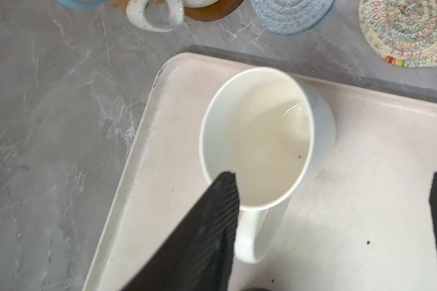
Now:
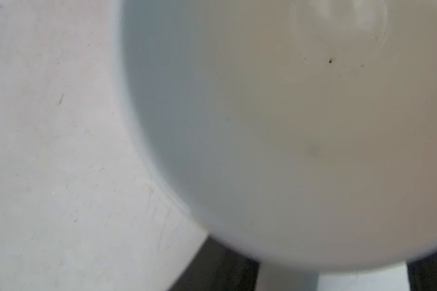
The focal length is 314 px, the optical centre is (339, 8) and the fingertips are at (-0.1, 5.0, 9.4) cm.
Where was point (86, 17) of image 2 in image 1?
[188, 142]
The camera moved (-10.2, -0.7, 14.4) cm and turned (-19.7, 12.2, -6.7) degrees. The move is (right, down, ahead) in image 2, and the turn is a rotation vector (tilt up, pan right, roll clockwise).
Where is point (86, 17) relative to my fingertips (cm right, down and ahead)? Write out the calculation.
In image 1: (188, 142)
Lens distortion: small
With the camera's turn undone = (188, 142) rotated by (19.7, -12.2, 6.7) degrees = (101, 13)
Shift in x = 101 - 86 = 15 px
Pixels from centre = 101 - 339 = -238 px
Depth = (focal length * move right - pixels from centre * move ahead) / shift = (314 * (-10.2) - (-238) * 14.4) / 15 = (-3202.8 - (-3427.2)) / 15 = 224.4 / 15 = 15.0 cm
Right of the camera = (x - centre x) * depth / focal length = (86 - 339) * 15.0 / 314 = -12.1 cm
Down from the camera = (y - centre y) * depth / focal length = (17 - 8) * 15.0 / 314 = 0.4 cm
From the fingertips = (right, down, depth) - fingertips = (-12.1, 0.4, 15.0) - (-0.1, 5.0, 9.4) = (-12.0, -4.6, 5.6) cm
Between the fingers? no
